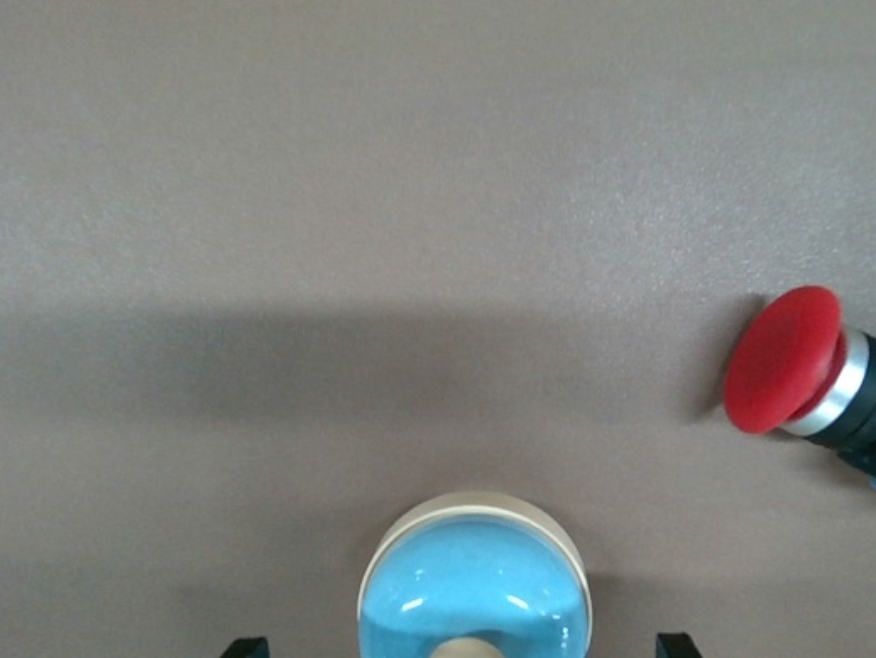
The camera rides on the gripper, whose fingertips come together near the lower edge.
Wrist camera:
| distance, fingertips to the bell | 0.018 m |
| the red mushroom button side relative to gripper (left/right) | right |
